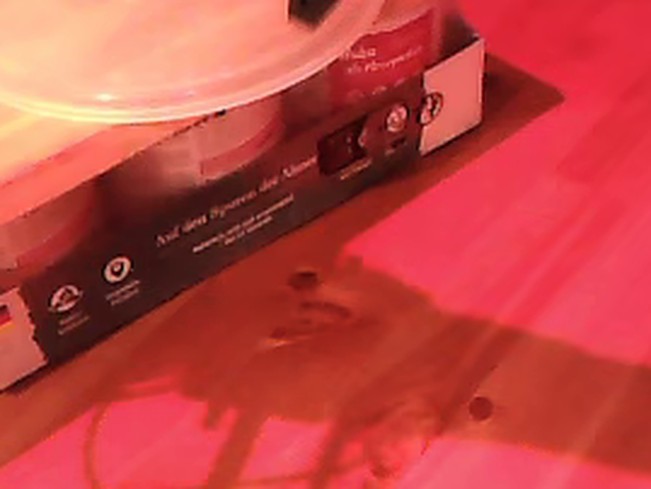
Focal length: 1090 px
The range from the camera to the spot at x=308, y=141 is 53 centimeters.
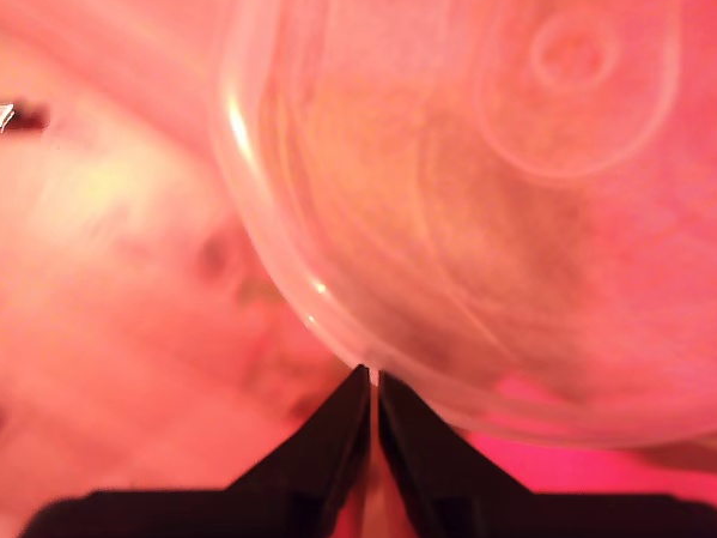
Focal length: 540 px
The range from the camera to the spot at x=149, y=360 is 33 centimeters.
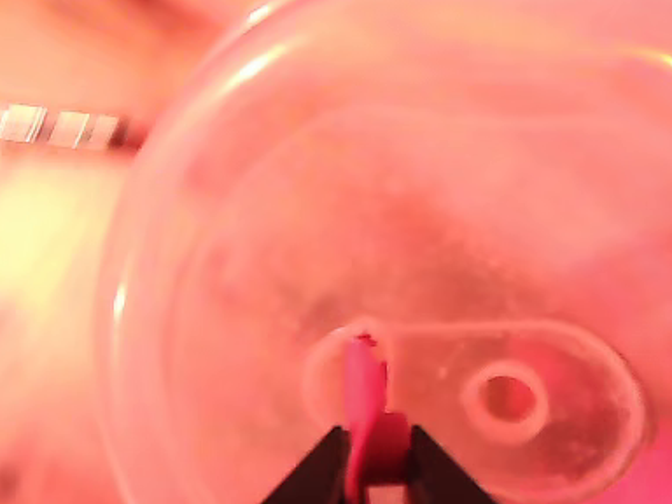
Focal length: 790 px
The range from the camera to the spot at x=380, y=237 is 19 centimeters.
